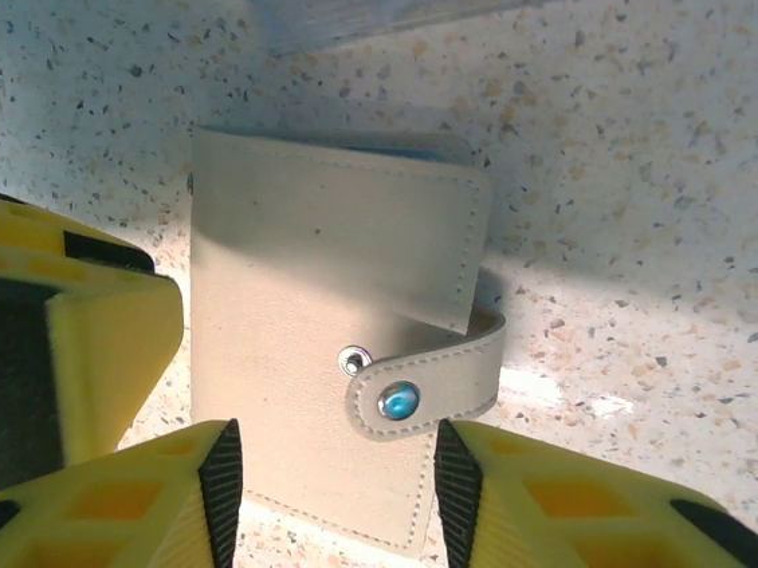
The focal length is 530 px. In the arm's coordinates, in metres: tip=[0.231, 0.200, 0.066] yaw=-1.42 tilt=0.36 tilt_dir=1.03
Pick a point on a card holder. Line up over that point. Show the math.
Card holder: at (338, 243)
Where the gripper would land: (367, 385)
Offset right in the image ≈ -0.011 m
Offset up in the image ≈ 0.028 m
Image right, in the arm's axes = (cos(yaw), sin(yaw)) = (cos(-1.42), sin(-1.42)) = (0.150, -0.989)
Image up, in the arm's axes = (-sin(yaw), cos(yaw)) = (0.989, 0.150)
Move = offset right * image right + offset up * image up = -0.011 * (0.150, -0.989) + 0.028 * (0.989, 0.150) = (0.026, 0.015) m
New position = tip + move = (0.231, 0.200) + (0.026, 0.015) = (0.257, 0.215) m
Length of the move = sqrt(0.026^2 + 0.015^2) = 0.030 m
Lined up already (within 0.02 m)? 0.030 >= 0.02, so no
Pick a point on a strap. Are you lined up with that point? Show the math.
Strap: at (452, 379)
Where the gripper would land: (367, 385)
Offset right in the image ≈ 0.018 m
Offset up in the image ≈ -0.002 m
Image right, in the arm's axes = (cos(yaw), sin(yaw)) = (cos(-1.42), sin(-1.42)) = (0.150, -0.989)
Image up, in the arm's axes = (-sin(yaw), cos(yaw)) = (0.989, 0.150)
Move = offset right * image right + offset up * image up = 0.018 * (0.150, -0.989) + (-0.002) * (0.989, 0.150) = (0.001, -0.018) m
New position = tip + move = (0.231, 0.200) + (0.001, -0.018) = (0.232, 0.182) m
Length of the move = sqrt(0.001^2 + (-0.018)^2) = 0.018 m
Lined up (within 0.02 m)? 0.018 < 0.02, so yes
